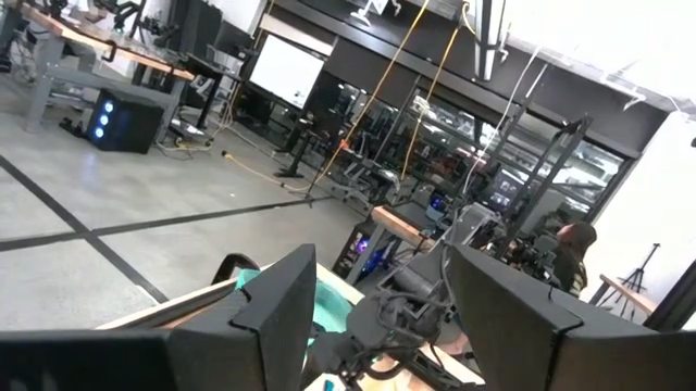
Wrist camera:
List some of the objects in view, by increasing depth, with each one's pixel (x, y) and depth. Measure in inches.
wooden workbench: [393, 224], 81.5 in
wooden workbench: [86, 33], 95.1 in
black computer tower: [122, 122], 114.0 in
white monitor screen: [282, 68], 143.6 in
black computer monitor: [231, 39], 146.9 in
black computer monitor: [328, 124], 177.8 in

